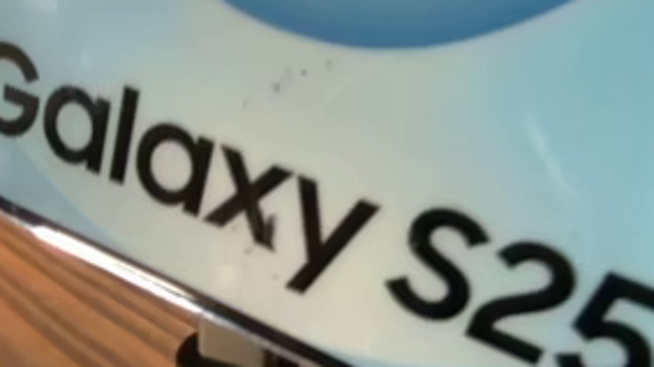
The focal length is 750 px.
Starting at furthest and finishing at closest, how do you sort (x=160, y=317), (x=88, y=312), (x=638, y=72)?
(x=88, y=312) → (x=160, y=317) → (x=638, y=72)

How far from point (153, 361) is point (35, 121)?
0.163 m

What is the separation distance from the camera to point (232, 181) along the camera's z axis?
0.061m

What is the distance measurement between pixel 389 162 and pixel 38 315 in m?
0.230

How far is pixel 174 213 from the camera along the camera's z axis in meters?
0.064

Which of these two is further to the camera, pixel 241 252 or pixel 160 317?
pixel 160 317

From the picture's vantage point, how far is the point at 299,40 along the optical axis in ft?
0.189

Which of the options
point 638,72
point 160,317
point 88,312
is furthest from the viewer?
point 88,312

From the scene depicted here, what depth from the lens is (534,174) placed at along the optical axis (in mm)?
53

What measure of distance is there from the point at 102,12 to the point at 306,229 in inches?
0.99

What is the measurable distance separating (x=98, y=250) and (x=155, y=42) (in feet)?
0.066

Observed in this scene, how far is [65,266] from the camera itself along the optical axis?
0.796 feet

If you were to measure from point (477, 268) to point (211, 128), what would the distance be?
24mm

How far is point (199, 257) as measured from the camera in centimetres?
6.4

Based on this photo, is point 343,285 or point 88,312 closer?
point 343,285

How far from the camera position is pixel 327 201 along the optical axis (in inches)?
2.31

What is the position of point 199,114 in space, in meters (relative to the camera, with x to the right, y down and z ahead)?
(-0.011, -0.006, 0.061)

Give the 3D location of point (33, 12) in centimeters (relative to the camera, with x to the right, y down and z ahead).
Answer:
(-2.6, -1.5, 6.6)

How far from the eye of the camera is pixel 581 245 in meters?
0.052

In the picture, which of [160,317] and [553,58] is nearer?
[553,58]

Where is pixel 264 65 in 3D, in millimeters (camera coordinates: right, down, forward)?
(-5, -9, 59)

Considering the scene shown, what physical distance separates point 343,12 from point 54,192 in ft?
0.106

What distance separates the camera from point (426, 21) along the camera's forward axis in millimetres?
54
